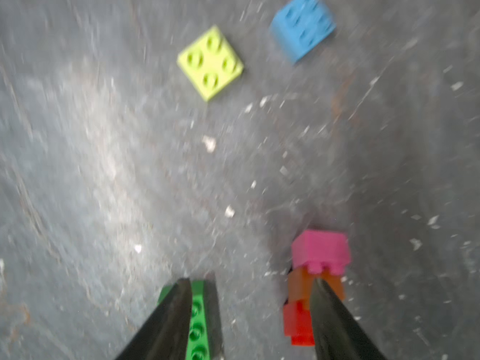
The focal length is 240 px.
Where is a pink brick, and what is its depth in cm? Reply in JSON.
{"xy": [319, 247], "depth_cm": 16.9}
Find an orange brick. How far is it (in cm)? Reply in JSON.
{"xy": [300, 280], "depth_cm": 17.0}
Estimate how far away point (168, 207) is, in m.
0.183
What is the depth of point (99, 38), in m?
0.169
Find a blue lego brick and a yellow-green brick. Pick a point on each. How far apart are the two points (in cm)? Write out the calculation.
Blue lego brick: pixel (302, 25), depth ≈ 16.7 cm
Yellow-green brick: pixel (210, 64), depth ≈ 16.1 cm
Difference across the image ≈ 6.8 cm
Depth difference = 16.7 - 16.1 = 0.6 cm
Straight-line distance = √(difference across the image² + depth difference²) = √(6.8² + 0.6²) = 6.8 cm
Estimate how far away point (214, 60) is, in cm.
16.1
